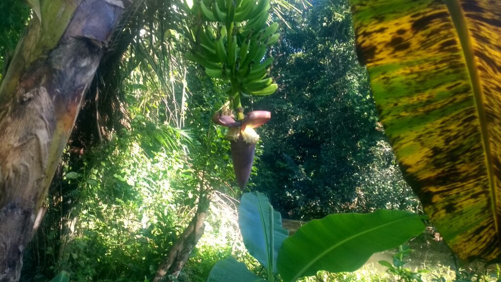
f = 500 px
Q1. Distance from camera: which is greater, the thin tree trunk at (185, 243) or the green banana leaf at (261, 229)?
A1. The thin tree trunk.

Q2. Estimate how far from the lens the green banana at (202, 60) is. Give it in m. Round it.
A2. 2.1 metres.

Q3. what depth is the banana flower at
Give it in m. Round it.
A3. 1.8 metres.

Q4. Okay, how far behind the surface at (401, 72) does the surface at (6, 146) sit, in m? Round it.
A4. 0.2 metres.

Q5. Any idea how far the banana flower at (242, 141) is from the green banana leaf at (261, 229), in m? Round it.
A5. 0.3 metres.

